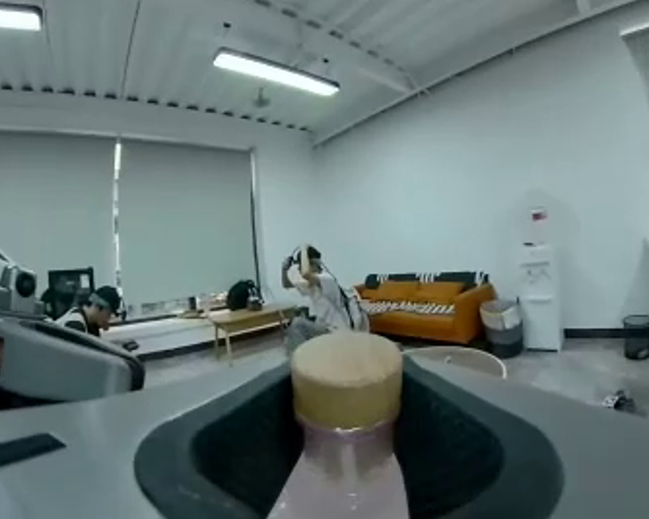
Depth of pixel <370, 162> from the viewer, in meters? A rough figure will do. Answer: 3.7
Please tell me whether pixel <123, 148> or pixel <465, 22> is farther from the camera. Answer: pixel <123, 148>
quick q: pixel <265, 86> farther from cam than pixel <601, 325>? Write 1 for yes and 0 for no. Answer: 1
